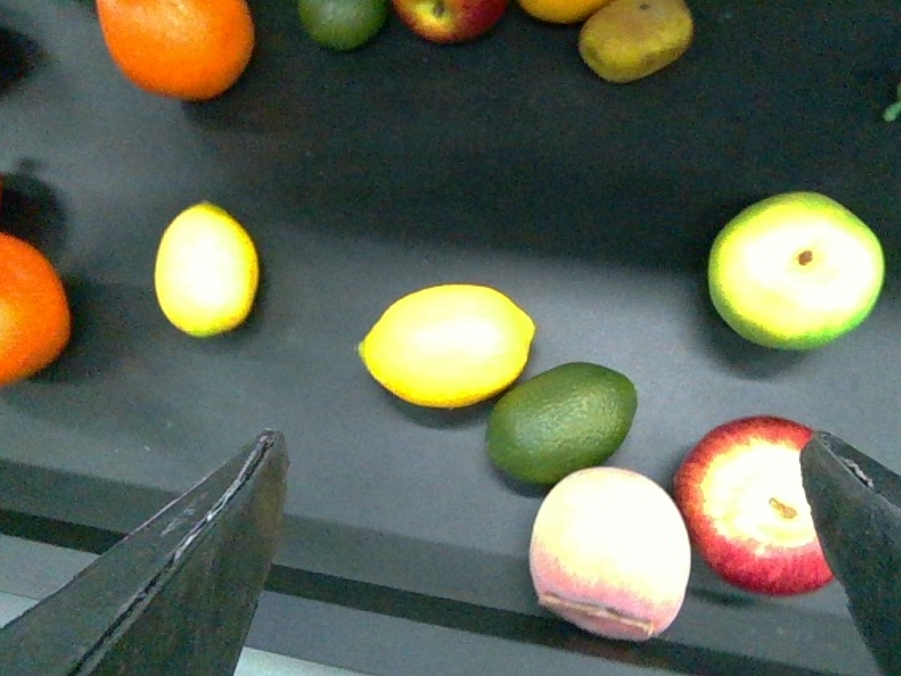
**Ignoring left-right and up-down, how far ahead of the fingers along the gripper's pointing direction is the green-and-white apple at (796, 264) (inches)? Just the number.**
8.0

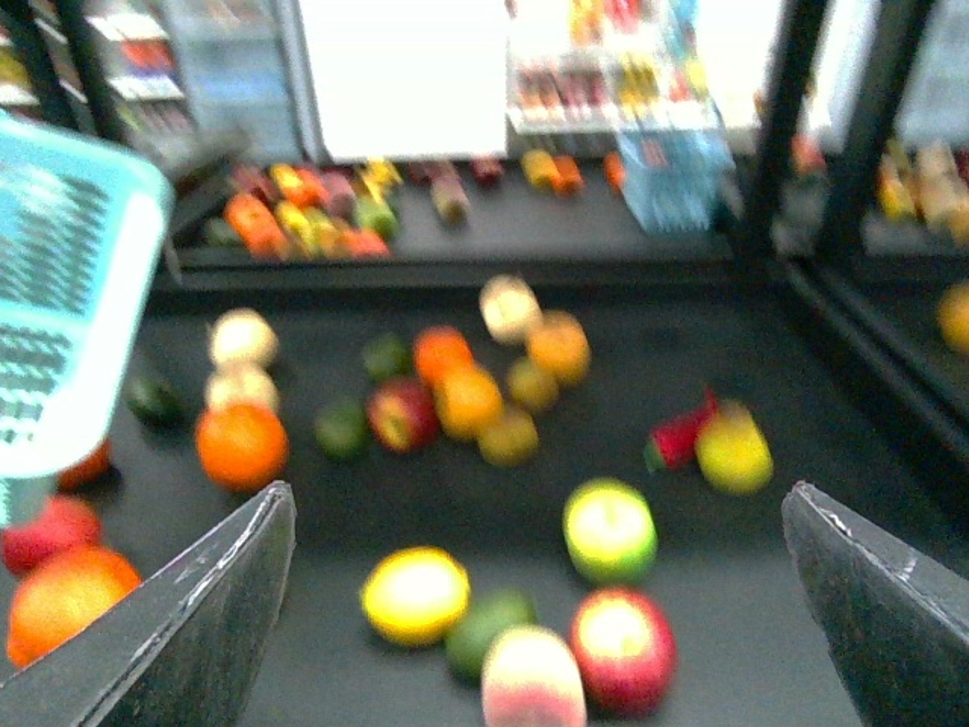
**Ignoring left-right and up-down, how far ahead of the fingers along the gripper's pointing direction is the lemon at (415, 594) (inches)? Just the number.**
10.5

